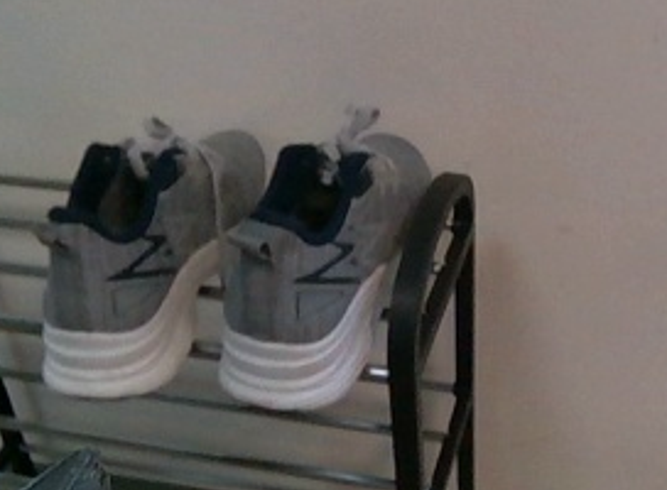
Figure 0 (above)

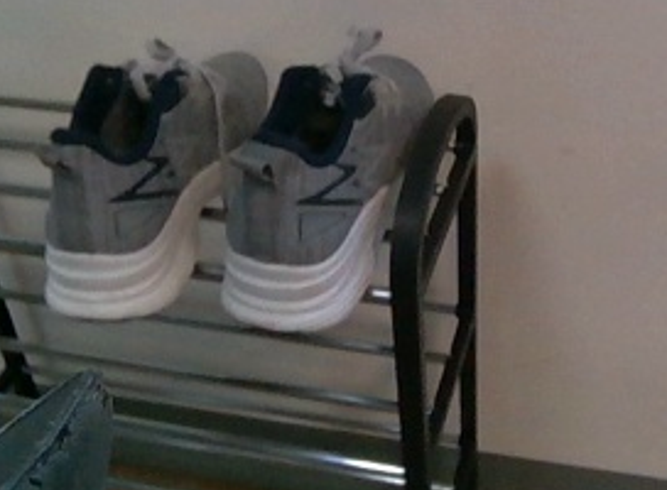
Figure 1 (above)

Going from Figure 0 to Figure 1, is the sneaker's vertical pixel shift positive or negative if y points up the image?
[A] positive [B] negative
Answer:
A
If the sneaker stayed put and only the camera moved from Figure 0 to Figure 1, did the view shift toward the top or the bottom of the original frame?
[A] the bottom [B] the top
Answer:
A
